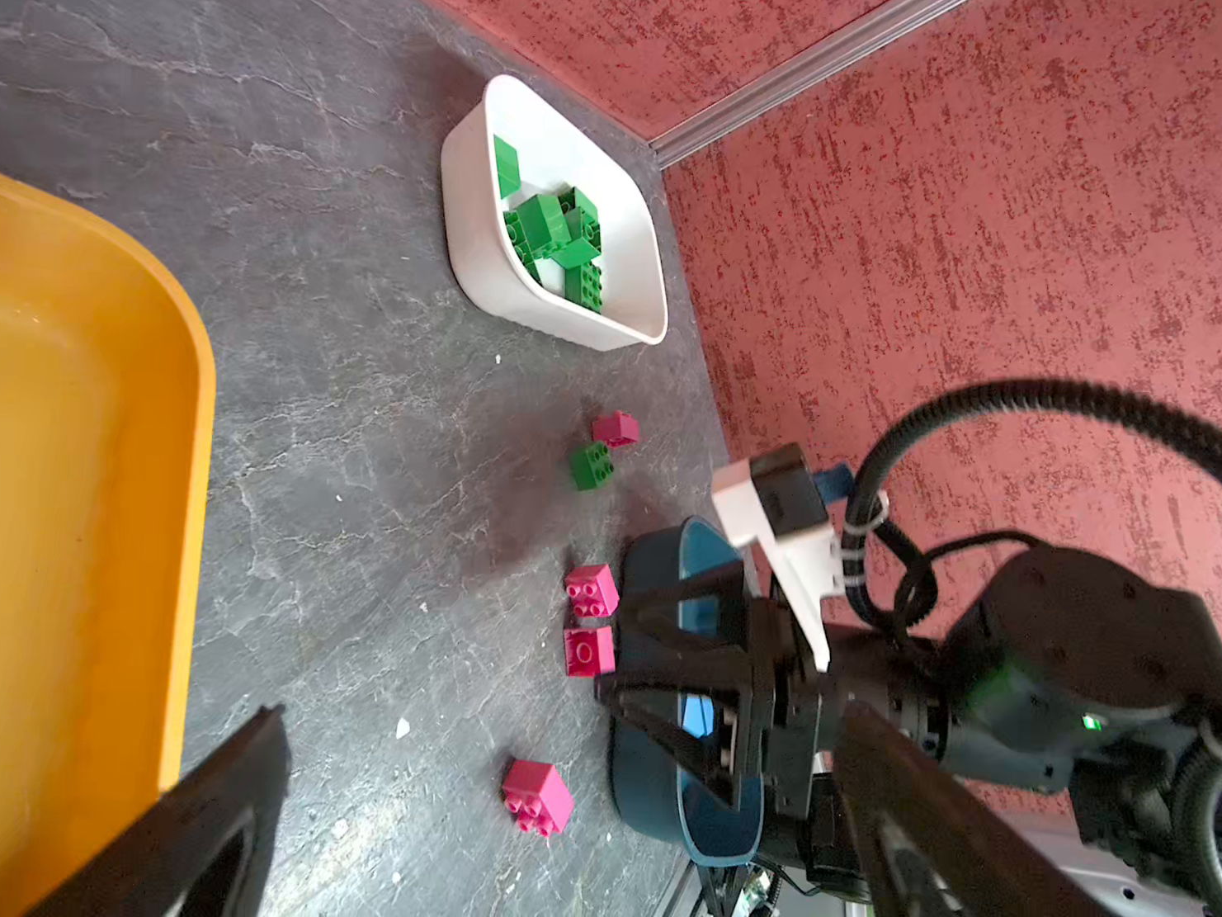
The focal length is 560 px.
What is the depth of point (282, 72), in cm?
32.9
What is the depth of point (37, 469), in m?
0.20
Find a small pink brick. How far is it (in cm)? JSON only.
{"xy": [615, 430], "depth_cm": 50.4}
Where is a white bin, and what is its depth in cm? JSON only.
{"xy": [560, 158], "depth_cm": 49.2}
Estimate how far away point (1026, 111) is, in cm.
63.5
